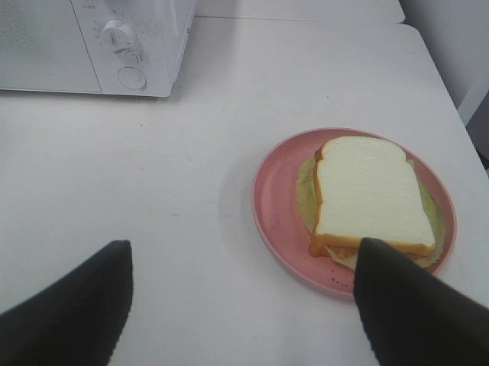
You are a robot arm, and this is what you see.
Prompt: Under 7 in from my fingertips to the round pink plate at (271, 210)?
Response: No.

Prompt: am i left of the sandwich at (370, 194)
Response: Yes.

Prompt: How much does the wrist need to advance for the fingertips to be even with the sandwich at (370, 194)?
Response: About 9.5 in.

